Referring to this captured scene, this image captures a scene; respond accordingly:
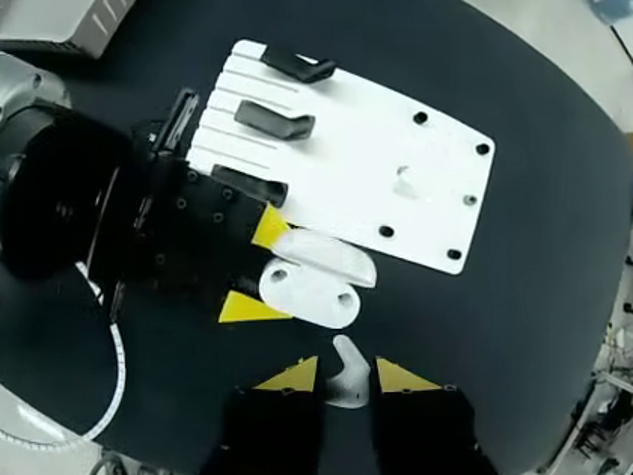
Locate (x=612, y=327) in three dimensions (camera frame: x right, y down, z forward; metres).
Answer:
(1.902, 0.598, 1.327)

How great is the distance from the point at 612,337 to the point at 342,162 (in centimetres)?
229.7

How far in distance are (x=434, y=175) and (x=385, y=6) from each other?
20.9 centimetres

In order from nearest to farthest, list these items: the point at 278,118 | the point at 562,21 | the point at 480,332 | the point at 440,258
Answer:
the point at 278,118
the point at 440,258
the point at 480,332
the point at 562,21

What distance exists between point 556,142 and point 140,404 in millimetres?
627

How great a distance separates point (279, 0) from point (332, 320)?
1.073 feet

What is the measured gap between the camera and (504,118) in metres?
0.316

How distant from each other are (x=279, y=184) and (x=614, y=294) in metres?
0.588

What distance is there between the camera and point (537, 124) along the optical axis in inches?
12.70

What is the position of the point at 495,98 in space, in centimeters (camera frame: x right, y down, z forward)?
(21.0, -16.9, 31.2)

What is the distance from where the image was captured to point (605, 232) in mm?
356

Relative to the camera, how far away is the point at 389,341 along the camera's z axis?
1.049ft

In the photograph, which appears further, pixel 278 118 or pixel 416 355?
pixel 416 355

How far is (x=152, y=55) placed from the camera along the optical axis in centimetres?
26.5

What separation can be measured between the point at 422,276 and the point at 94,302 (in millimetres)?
357

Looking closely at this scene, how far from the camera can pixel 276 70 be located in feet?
0.902

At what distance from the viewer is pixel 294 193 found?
0.288 m

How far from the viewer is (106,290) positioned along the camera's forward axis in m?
0.147

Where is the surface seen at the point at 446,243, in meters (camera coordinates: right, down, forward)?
(0.135, 0.006, 0.310)

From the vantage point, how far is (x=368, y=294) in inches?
12.29

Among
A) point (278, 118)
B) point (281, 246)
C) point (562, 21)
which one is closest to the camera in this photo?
point (281, 246)

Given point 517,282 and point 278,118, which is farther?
point 517,282

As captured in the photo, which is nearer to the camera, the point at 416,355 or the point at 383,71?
the point at 383,71
